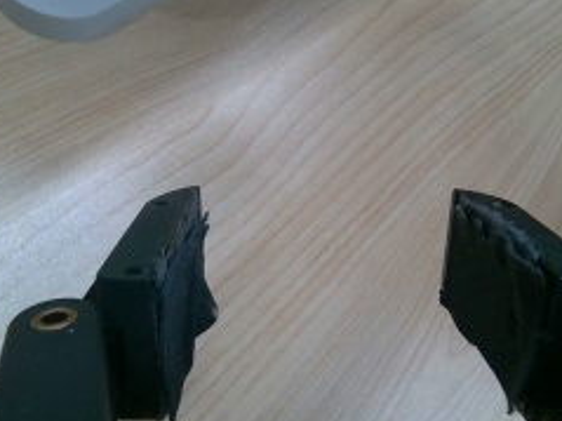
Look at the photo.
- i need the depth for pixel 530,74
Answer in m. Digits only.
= 0.279
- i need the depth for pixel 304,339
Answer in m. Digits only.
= 0.172
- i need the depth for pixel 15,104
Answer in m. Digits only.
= 0.160
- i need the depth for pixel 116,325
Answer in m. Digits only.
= 0.073
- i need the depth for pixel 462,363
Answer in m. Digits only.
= 0.195
